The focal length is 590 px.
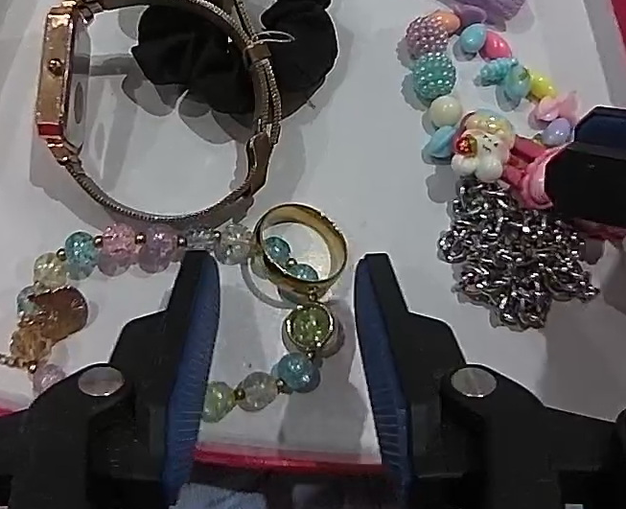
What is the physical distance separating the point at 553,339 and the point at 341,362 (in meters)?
0.060

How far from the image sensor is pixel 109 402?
78mm

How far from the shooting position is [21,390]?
119 millimetres

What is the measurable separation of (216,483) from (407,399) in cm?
5.8

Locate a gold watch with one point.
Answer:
(83, 104)

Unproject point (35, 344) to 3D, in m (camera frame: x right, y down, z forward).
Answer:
(-0.061, 0.023, 0.122)

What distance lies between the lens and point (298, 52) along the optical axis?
0.147 meters

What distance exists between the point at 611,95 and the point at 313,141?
4.43 inches

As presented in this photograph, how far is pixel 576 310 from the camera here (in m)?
0.156

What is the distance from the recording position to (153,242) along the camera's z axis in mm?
135

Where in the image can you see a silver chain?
(515, 246)

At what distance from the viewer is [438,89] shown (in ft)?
0.542

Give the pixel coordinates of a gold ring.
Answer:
[302, 243]

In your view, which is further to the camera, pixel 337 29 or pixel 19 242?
pixel 337 29

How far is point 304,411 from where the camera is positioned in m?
0.133

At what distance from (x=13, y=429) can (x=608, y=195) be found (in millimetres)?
129

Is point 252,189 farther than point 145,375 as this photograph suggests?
Yes

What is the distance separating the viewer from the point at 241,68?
13.9 cm

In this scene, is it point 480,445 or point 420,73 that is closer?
point 480,445

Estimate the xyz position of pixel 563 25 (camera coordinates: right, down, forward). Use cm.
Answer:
(9.4, -8.0, 19.2)

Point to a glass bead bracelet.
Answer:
(120, 246)
